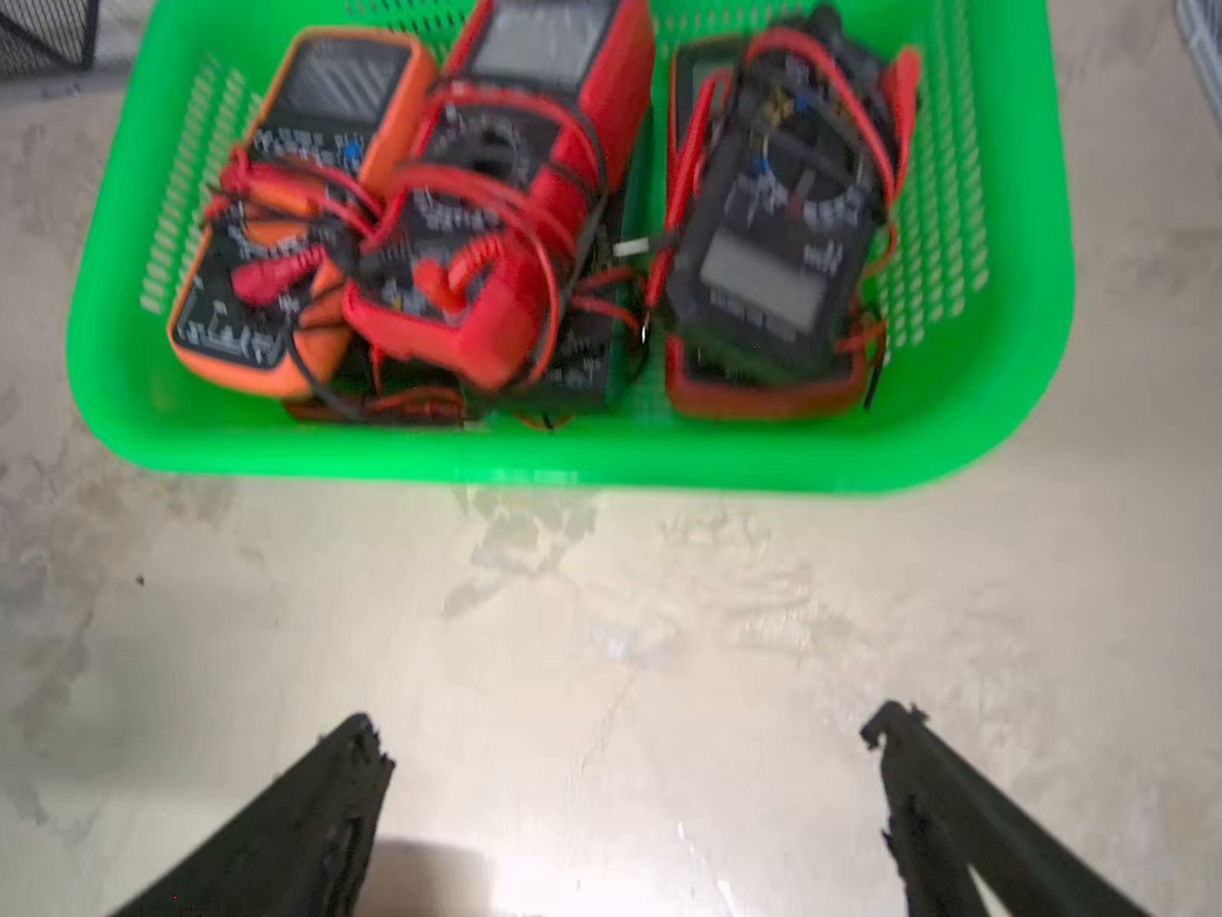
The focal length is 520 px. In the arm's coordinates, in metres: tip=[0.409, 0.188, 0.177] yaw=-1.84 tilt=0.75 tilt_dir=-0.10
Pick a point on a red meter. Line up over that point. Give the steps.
Red meter: pixel (476, 246)
Spot straight below the gripper: (683, 665)
Error right in the image ≈ -0.059 m
Error up in the image ≈ 0.134 m
Image right, in the arm's axes = (cos(yaw), sin(yaw)) = (cos(-1.84), sin(-1.84)) = (-0.266, -0.964)
Image up, in the arm's axes = (-sin(yaw), cos(yaw)) = (0.964, -0.266)
Move = error right × image right + error up × image up = -0.059 × (-0.266, -0.964) + 0.134 × (0.964, -0.266) = (0.145, 0.021) m
New position = tip + move = (0.409, 0.188) + (0.145, 0.021) = (0.554, 0.209) m
Distance to move = √(0.145² + 0.021²) = 0.147 m
Lined up before moving (within 0.02 m)? 0.147 ≥ 0.02, so no
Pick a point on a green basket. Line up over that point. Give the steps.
Green basket: pixel (975, 291)
Spot straight below the gripper: (683, 665)
Error right in the image ≈ 0.108 m
Error up in the image ≈ 0.121 m
Image right, in the arm's axes = (cos(yaw), sin(yaw)) = (cos(-1.84), sin(-1.84)) = (-0.266, -0.964)
Image up, in the arm's axes = (-sin(yaw), cos(yaw)) = (0.964, -0.266)
Move = error right × image right + error up × image up = 0.108 × (-0.266, -0.964) + 0.121 × (0.964, -0.266) = (0.088, -0.136) m
New position = tip + move = (0.409, 0.188) + (0.088, -0.136) = (0.497, 0.052) m
Distance to move = √(0.088² + (-0.136)²) = 0.162 m
Lined up before moving (within 0.02 m)? 0.162 ≥ 0.02, so no
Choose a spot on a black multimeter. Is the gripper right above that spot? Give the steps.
Black multimeter: pixel (787, 212)
Spot straight below the gripper: (683, 665)
Error right in the image ≈ 0.047 m
Error up in the image ≈ 0.153 m
Image right, in the arm's axes = (cos(yaw), sin(yaw)) = (cos(-1.84), sin(-1.84)) = (-0.266, -0.964)
Image up, in the arm's axes = (-sin(yaw), cos(yaw)) = (0.964, -0.266)
Move = error right × image right + error up × image up = 0.047 × (-0.266, -0.964) + 0.153 × (0.964, -0.266) = (0.135, -0.086) m
New position = tip + move = (0.409, 0.188) + (0.135, -0.086) = (0.544, 0.102) m
Distance to move = √(0.135² + (-0.086)²) = 0.160 m
Lined up (within 0.02 m)? 0.160 ≥ 0.02, so no
